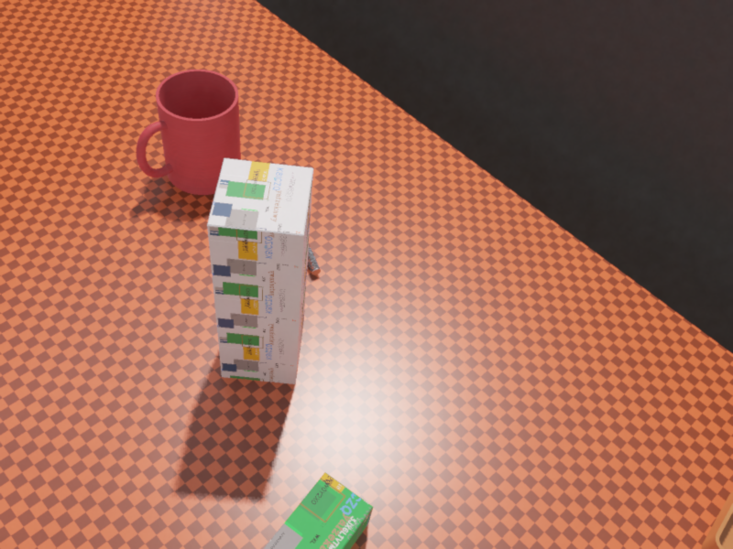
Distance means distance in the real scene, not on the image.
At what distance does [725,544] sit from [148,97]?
2.580 ft

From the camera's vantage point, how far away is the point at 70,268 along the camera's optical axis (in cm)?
75.9

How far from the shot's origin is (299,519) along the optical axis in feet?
1.918

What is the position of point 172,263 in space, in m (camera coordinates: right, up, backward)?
(-0.200, 0.012, -0.776)

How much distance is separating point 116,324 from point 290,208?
0.268m

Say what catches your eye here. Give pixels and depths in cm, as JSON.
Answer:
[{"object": "mug", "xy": [194, 138], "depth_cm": 77.6}, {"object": "box", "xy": [260, 267], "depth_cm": 56.9}]

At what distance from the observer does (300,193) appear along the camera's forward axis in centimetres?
56.3

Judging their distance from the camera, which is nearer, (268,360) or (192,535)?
(192,535)

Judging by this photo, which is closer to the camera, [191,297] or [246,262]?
[246,262]

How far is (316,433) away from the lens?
0.673 meters

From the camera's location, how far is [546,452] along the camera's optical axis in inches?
26.92

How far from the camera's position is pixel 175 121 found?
0.762 meters

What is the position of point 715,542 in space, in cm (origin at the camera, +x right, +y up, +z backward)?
(28.7, -22.1, -62.1)

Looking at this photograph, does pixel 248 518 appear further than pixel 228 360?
No

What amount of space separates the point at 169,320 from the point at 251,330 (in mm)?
134

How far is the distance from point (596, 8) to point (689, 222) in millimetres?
281

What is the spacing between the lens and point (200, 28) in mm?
1033

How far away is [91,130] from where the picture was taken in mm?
887
